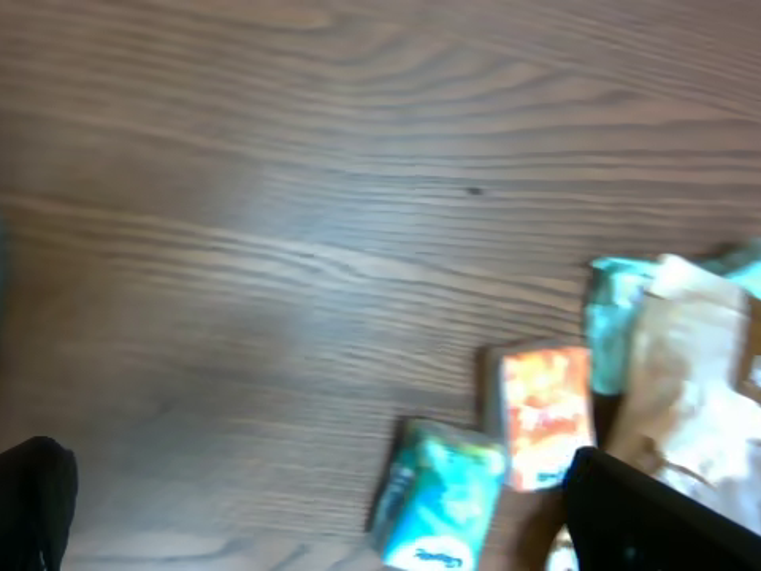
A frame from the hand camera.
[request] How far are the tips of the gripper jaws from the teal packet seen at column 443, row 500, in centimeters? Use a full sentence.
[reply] The teal packet seen at column 443, row 500 sits 18.8 centimeters from the gripper's fingertips.
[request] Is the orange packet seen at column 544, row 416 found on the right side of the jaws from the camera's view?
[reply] yes
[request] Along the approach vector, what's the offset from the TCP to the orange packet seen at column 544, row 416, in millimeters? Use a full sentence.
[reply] Only counting the approach direction, the orange packet seen at column 544, row 416 is forward of the fingertip plane by 144 millimeters.
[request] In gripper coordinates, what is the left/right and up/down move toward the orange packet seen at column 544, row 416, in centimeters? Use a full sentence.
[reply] The gripper should go 12.1 centimeters to the right and 10.9 centimeters down.
